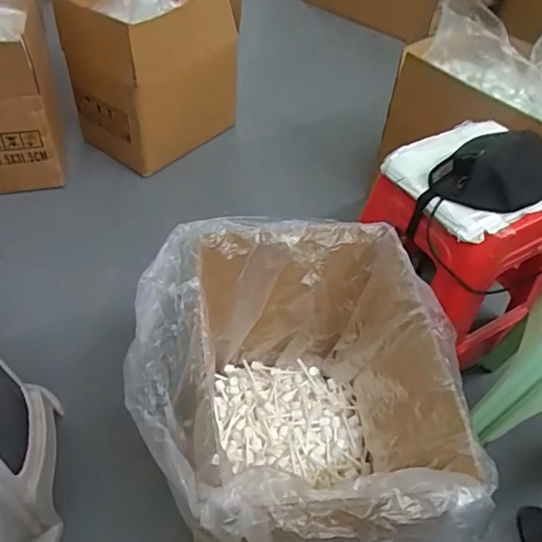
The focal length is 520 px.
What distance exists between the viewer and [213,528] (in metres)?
0.53

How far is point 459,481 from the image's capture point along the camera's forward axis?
1.997ft

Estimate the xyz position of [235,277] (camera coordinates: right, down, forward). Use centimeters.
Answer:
(-5.9, 1.0, 87.1)

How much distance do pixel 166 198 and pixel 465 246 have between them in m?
1.13

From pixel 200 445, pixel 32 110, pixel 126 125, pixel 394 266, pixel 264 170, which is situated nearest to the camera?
pixel 200 445

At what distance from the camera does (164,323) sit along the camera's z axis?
2.502 feet

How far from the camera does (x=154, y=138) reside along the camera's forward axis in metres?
1.56

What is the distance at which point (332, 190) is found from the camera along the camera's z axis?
1.82 meters

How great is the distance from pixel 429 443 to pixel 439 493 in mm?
119

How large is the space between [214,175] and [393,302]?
1.11m

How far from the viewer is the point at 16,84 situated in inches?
51.67

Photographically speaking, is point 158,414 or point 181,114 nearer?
point 158,414

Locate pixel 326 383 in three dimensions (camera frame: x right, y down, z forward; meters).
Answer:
(0.110, 0.224, 1.047)

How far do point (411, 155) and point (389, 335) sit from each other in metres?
0.37

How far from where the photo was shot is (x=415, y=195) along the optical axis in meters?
0.97

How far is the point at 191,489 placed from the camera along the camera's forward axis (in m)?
0.58

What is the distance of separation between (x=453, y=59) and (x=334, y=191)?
24.13 inches

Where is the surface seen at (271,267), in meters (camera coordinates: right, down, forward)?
(0.001, -0.006, 0.864)

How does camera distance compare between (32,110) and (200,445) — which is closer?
(200,445)

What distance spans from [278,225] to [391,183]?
293 mm

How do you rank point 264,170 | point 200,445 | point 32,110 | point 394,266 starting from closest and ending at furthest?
point 200,445 → point 394,266 → point 32,110 → point 264,170

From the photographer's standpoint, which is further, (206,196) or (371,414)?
(206,196)

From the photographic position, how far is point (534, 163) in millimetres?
956
